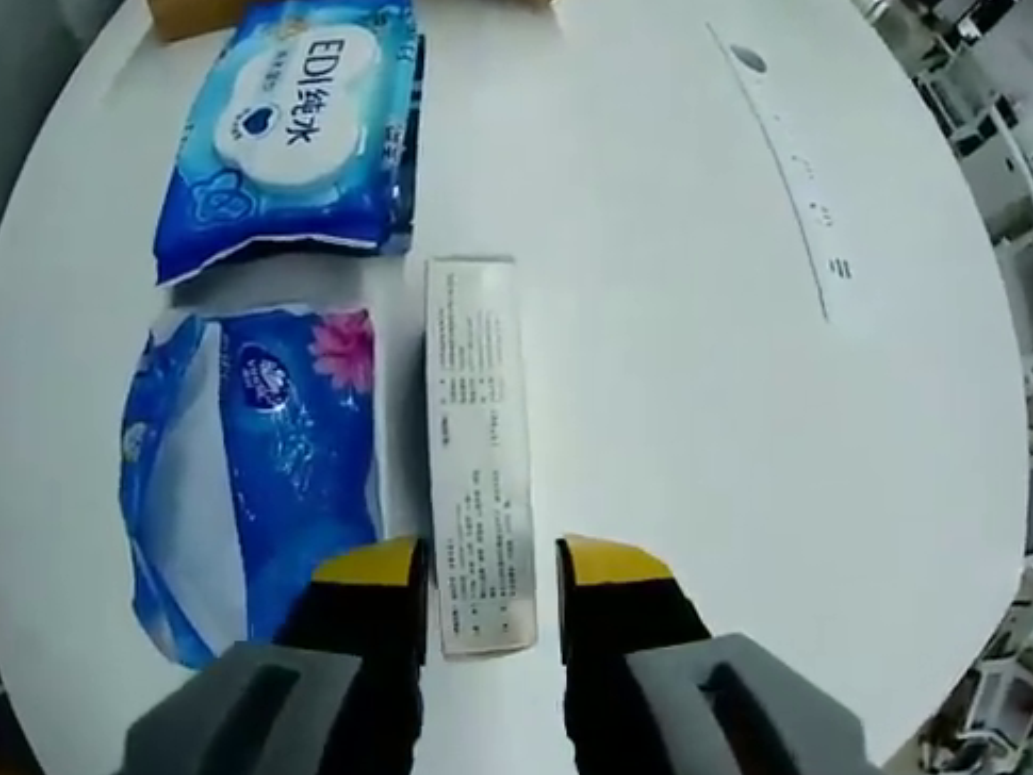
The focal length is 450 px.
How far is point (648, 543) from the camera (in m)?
0.180
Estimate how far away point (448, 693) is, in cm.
15.0
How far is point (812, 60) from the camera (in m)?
0.335
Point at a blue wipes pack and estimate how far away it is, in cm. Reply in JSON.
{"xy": [292, 137], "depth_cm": 16.4}
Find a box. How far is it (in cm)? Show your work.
Position in the image: (478, 409)
Endpoints: (431, 459), (527, 454)
Apparent size = √((527 − 431)² + (459 − 454)²) = 96 px
Physical size ≈ 2.6 cm
Depth = focal length × physical size / apparent size = 450 × 2.6 / 96 = 12.2 cm
